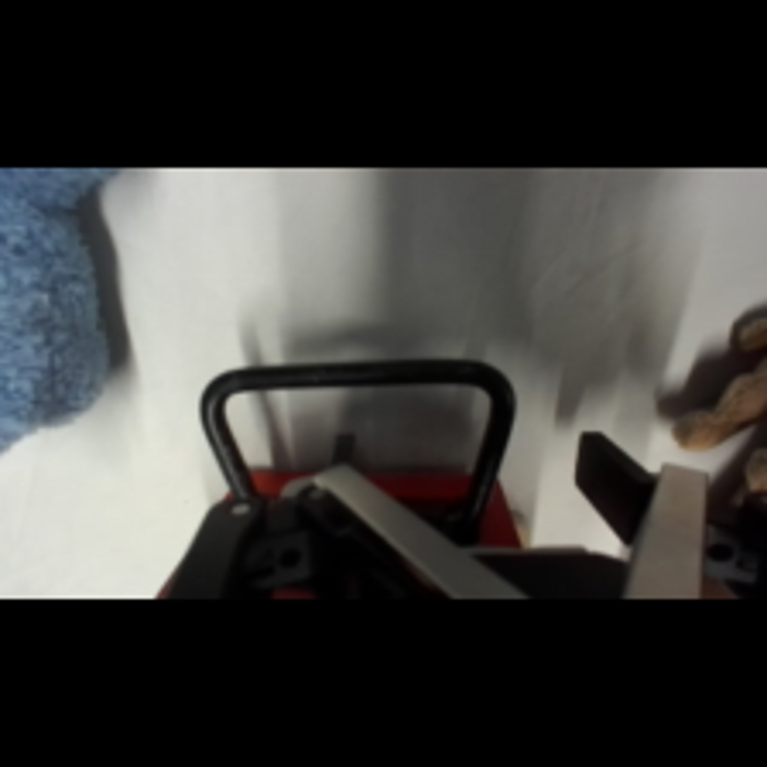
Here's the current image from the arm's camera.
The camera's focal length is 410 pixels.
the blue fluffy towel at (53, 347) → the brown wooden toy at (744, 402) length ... 24.0 cm
